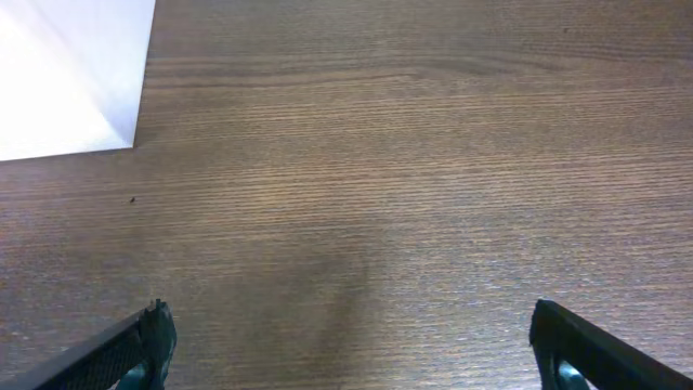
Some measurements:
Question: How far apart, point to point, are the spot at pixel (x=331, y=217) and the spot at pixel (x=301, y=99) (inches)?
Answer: 3 in

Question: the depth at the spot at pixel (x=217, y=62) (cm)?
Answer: 24 cm

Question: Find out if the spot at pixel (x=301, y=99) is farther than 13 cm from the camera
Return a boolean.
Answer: true

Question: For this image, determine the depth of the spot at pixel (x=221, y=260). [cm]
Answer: 18 cm

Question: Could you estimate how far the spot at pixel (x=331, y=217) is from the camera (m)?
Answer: 0.19 m

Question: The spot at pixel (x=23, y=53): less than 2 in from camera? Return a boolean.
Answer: false

